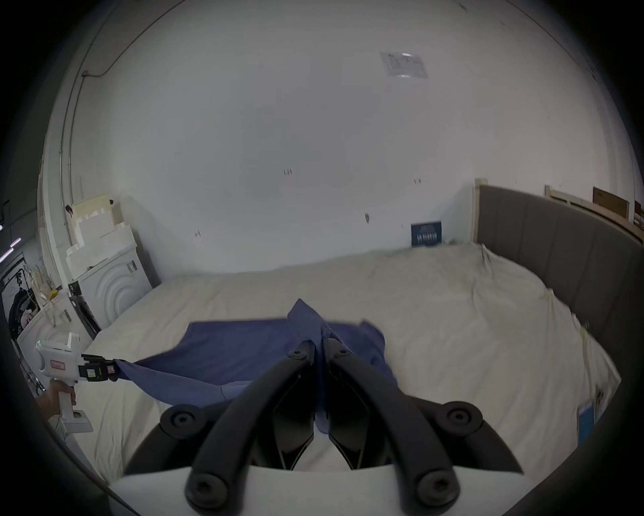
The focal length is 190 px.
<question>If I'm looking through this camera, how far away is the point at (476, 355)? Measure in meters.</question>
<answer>0.289 meters.</answer>
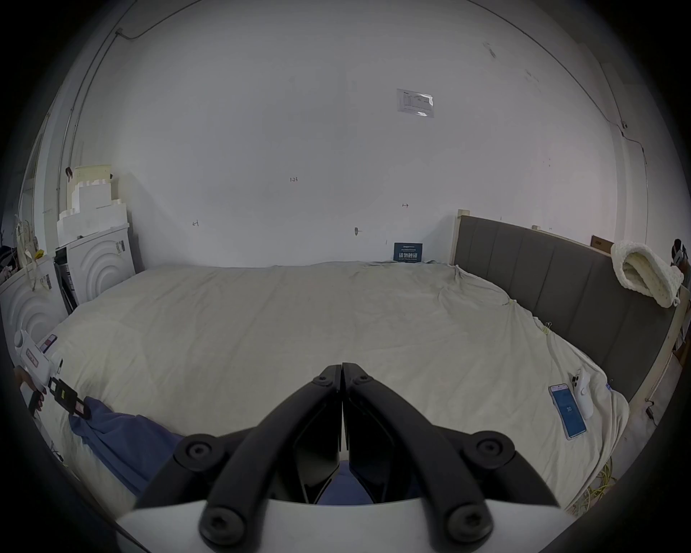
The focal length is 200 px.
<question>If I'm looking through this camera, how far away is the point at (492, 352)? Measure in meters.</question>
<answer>0.407 meters.</answer>
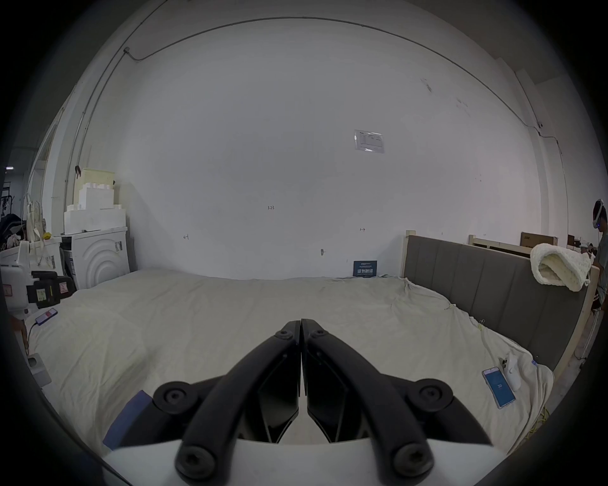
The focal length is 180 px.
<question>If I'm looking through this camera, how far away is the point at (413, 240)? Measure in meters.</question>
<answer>1.027 meters.</answer>
